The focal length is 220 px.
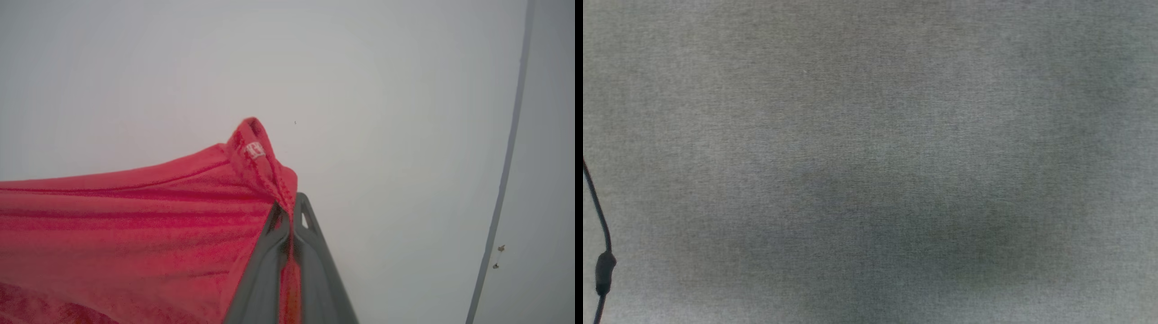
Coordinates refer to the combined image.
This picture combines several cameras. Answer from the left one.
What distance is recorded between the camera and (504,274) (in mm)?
357

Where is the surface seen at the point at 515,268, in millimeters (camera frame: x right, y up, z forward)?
(386, -180, 354)

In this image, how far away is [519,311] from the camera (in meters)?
0.381

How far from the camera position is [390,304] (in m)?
0.320

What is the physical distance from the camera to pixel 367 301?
31.9 cm

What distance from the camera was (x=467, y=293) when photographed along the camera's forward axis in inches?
12.30

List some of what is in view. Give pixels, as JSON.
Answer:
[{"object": "thin grey strip", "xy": [503, 180]}]

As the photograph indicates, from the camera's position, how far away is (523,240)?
33.9 centimetres

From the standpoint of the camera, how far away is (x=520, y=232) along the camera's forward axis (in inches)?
13.26

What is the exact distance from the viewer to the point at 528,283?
1.192 ft
